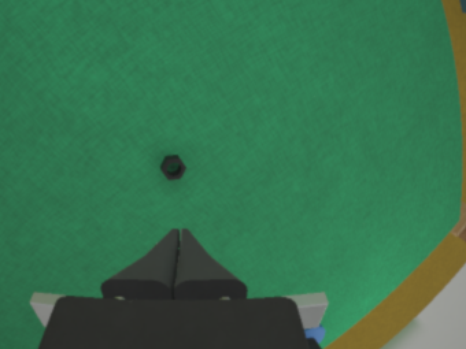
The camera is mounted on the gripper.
In the photo, the nut is found to the left of the gripper.
Counting only the direction the gripper points, the nut is ahead of the jaw tips by 0.126 m.
Compared with the fingertips, point x=176, y=23 sits off to the side by 0.008 m left.
The in-plane displacement between the gripper axis and point x=7, y=256 amounts to 0.186 m left and 0.094 m down.
The scene depth at point x=7, y=256 is 0.252 m.
From the hand camera's perspective, point x=176, y=23 is offset from the gripper centerline by 0.096 m up.
